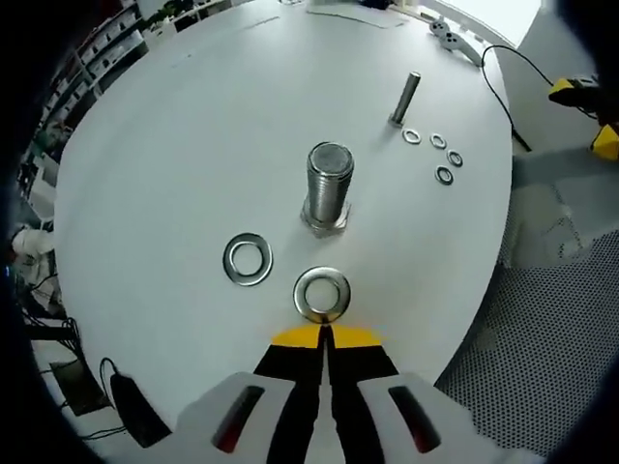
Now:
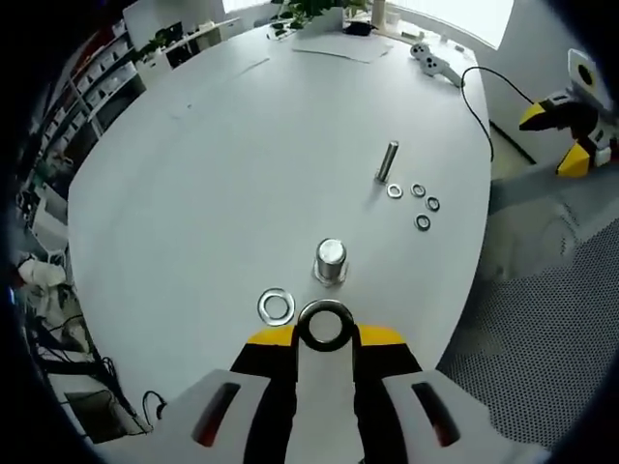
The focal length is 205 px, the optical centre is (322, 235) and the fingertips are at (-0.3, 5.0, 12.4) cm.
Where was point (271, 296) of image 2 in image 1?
[242, 244]
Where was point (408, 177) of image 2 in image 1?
[427, 125]
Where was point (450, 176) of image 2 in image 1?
[473, 136]
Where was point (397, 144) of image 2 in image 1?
[418, 75]
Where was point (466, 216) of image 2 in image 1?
[492, 179]
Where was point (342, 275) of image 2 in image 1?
[342, 221]
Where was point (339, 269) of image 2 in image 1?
[339, 208]
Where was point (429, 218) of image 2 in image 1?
[452, 173]
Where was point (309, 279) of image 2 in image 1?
[296, 226]
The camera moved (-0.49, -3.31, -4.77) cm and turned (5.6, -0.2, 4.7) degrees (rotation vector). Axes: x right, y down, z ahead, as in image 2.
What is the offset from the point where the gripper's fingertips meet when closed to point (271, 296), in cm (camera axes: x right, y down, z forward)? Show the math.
Same point in image 1: (242, 244)
Lens distortion: small
With the camera's turn undone = (242, 244) rotated by (-5.6, 0.2, -4.7) degrees = (244, 271)
Disparity in x = 244 − 271 = -27 px
Pixels from centre = 244 − 322 = -78 px
Depth = (focal length × move right − pixels from centre × move ahead) / disparity = (205 × (-0.49) − (-78) × (-4.77)) / (-27) = (-100.45 − 372.06) / (-27) = -472.51 / (-27) = 17.5 cm
Right of the camera ≈ -4.7 cm
Down from the camera ≈ 5.5 cm
Offset = (right, down, depth) − fingertips = (-4.7, 5.5, 17.5) − (-0.3, 5.0, 12.4) = (-4.4, 0.5, 5.1) cm
Would closing now pinch that exact spot? no
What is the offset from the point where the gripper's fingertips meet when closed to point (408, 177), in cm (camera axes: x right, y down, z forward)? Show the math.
Same point in image 1: (427, 125)
Lens distortion: too large to triangulate
Estimated depth ≈ 23.2 cm
Right of the camera ≈ 10.7 cm
Down from the camera ≈ -7.2 cm
Offset = (right, down, depth) − fingertips = (10.7, -7.2, 23.2) − (-0.3, 5.0, 12.4) = (11.0, -12.2, 10.8) cm
Would closing now pinch that exact spot? no
